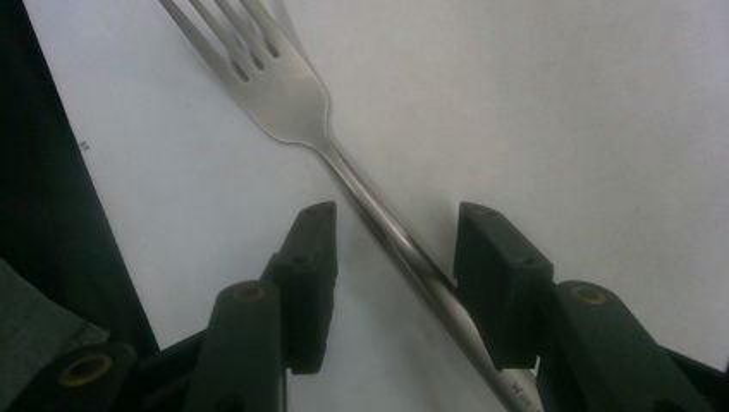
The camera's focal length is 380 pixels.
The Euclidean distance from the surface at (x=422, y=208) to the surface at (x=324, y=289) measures 0.05 meters.
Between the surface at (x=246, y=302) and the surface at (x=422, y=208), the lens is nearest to the surface at (x=246, y=302).
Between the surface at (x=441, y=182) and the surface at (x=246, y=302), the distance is 0.07 meters.
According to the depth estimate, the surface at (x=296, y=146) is 0.12 meters from the camera.
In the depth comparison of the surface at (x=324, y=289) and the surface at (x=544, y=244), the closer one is the surface at (x=324, y=289).
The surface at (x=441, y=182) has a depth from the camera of 0.12 meters.
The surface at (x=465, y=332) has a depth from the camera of 0.11 meters.
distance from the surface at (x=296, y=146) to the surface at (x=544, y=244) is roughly 0.08 meters
